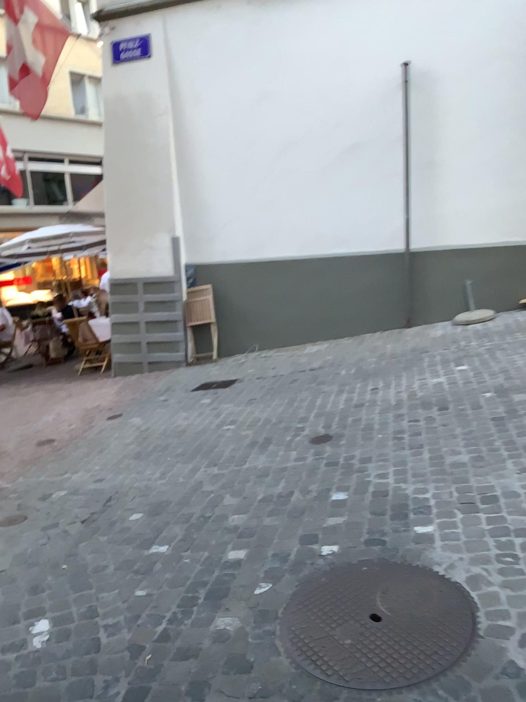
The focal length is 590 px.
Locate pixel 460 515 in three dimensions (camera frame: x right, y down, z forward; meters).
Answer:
(0.91, 0.79, 2.68)

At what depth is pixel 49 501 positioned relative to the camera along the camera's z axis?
3.75 metres

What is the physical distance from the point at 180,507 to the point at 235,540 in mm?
590

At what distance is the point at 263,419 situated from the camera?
467 centimetres

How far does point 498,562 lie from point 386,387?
2568mm

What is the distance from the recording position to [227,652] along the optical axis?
6.74 feet

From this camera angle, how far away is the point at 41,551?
3.01m

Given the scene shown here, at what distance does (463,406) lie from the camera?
402cm

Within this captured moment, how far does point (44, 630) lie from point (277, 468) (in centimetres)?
169

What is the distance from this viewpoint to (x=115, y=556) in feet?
9.32

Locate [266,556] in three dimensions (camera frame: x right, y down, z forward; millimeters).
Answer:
(18, 963, 2643)

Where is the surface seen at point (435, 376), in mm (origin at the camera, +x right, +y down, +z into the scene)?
(1426, 266, 4801)

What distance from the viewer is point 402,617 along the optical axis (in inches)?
82.4

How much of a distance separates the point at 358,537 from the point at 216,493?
1.06 m

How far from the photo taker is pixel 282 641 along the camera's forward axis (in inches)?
81.1

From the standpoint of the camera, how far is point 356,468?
3414 mm

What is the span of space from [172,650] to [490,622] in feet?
3.68
